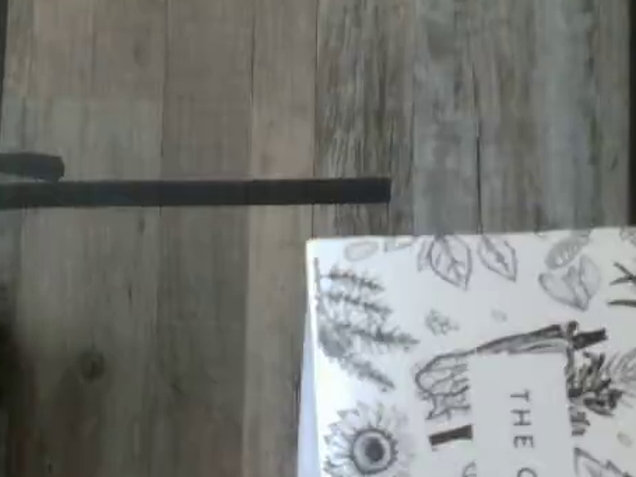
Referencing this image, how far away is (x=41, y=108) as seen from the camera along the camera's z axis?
619mm

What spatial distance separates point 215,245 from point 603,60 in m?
0.311

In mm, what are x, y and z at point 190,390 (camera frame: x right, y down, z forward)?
(-90, 108, 592)

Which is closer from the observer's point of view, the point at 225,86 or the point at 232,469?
the point at 232,469

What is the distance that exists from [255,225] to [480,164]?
0.168 meters

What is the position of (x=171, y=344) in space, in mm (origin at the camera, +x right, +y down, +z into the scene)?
(-105, 76, 596)

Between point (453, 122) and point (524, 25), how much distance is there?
8.8cm

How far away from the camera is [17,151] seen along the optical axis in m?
0.615

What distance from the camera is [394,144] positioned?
616mm

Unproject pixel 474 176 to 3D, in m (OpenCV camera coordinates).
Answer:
(0.113, -0.044, 0.614)

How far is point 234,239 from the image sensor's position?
23.90 inches

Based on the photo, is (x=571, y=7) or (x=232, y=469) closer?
(x=232, y=469)

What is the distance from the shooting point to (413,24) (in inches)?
24.72

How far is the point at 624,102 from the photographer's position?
62.2 centimetres

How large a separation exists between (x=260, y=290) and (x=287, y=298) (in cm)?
2.0

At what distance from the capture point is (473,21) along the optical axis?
0.629 metres

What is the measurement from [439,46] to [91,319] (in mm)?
321

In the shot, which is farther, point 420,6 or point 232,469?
point 420,6

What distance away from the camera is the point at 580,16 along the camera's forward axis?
630 mm

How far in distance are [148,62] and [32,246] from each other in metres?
0.160

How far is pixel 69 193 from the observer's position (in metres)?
0.610
